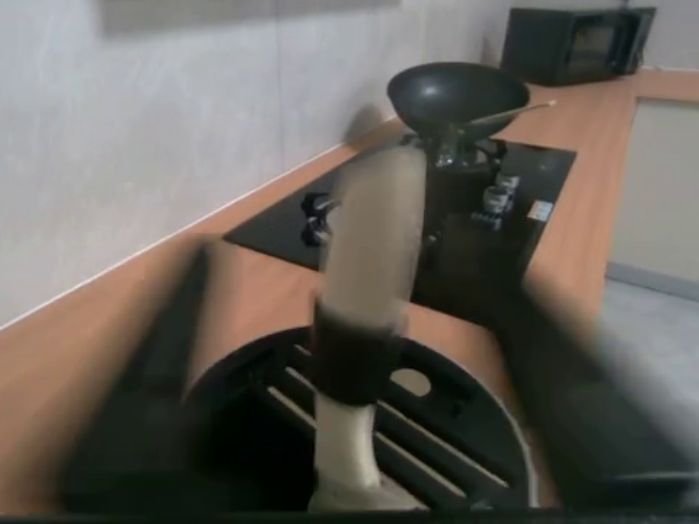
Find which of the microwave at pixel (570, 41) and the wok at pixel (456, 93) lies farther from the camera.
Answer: microwave
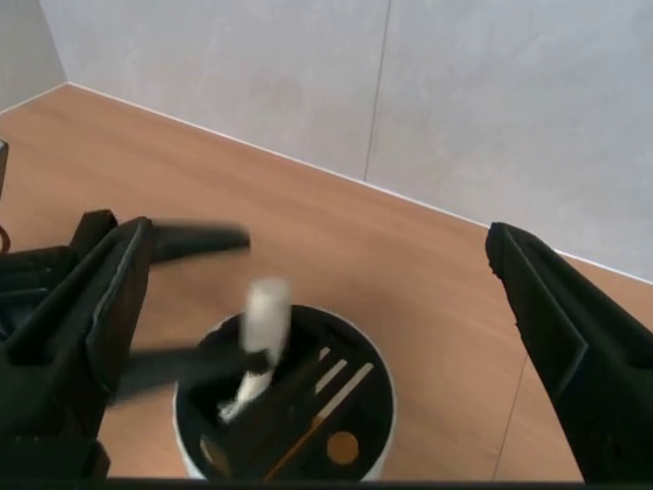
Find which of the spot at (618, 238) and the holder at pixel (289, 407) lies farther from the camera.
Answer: spot at (618, 238)
